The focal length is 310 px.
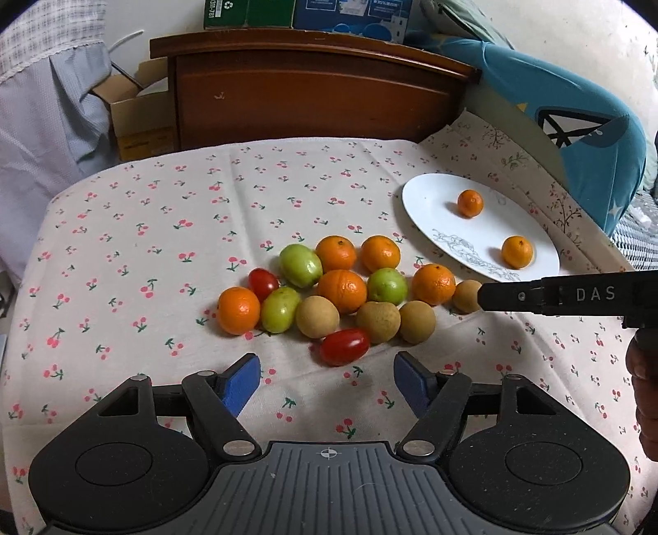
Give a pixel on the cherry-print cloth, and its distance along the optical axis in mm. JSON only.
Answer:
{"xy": [246, 173], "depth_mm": 318}

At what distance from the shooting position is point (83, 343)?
158 mm

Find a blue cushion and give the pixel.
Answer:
(576, 119)

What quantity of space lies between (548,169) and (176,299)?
43.4 cm

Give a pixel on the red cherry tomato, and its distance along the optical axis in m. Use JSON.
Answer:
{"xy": [344, 347], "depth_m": 0.174}

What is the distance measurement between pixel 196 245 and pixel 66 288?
122 mm

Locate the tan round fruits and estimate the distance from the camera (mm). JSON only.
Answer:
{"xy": [317, 317], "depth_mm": 180}

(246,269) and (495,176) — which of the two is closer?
(246,269)

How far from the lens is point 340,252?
8.82 inches

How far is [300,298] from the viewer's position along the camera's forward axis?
19.9cm

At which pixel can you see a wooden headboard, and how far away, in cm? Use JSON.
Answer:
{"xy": [312, 86], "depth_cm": 36.4}

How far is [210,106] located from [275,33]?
134 mm

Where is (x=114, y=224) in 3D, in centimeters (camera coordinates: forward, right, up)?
(23.9, -20.8, 5.7)

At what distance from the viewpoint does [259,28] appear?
27.3 cm

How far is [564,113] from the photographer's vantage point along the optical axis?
0.830 feet

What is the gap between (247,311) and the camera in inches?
7.04

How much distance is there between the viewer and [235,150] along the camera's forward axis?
35.0cm

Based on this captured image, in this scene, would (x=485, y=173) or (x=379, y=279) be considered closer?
(x=379, y=279)

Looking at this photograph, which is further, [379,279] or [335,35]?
[335,35]

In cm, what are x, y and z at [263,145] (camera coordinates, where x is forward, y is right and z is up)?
(36.9, -8.8, 18.2)

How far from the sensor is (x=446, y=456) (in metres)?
0.06

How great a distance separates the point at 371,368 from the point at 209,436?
13.3 cm
